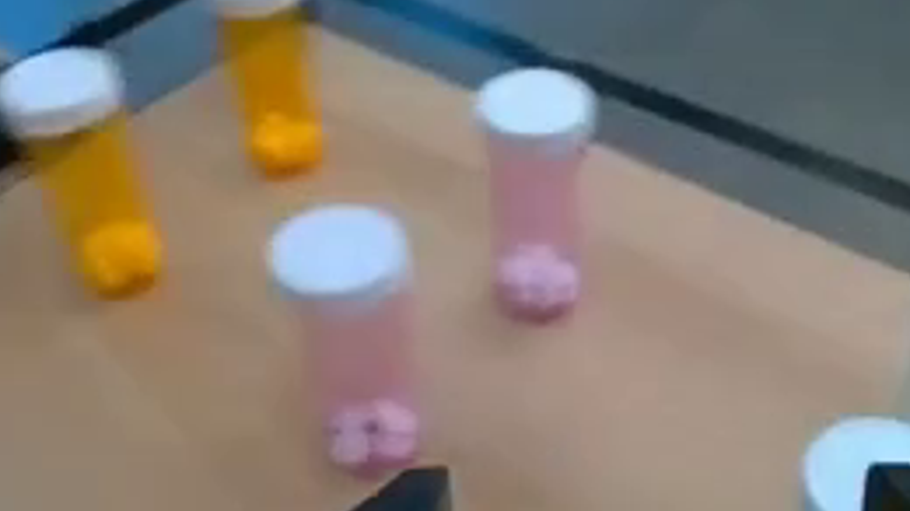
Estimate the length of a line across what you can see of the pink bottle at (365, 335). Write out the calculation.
True span ~ 2.3 cm
Edge pixels: (303, 352), (411, 324)
Apparent span = sqrt((411 - 303)**2 + (352 - 324)**2) = 112 px
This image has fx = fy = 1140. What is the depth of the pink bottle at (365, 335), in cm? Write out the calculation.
Distance = focal length * true span / apparent span = 1140 * 2.3 / 112 = 23.4 cm
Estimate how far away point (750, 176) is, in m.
1.916
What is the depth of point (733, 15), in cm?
228.3
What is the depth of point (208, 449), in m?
0.264
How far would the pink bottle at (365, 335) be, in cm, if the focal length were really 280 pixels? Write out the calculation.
Distance = focal length * true span / apparent span = 280 * 2.3 / 112 = 5.8 cm
